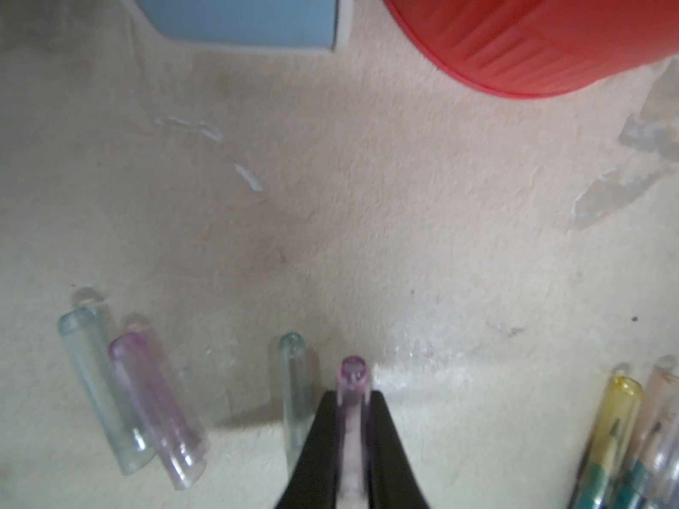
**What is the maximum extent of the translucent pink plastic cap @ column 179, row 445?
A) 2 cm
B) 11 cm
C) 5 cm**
C) 5 cm

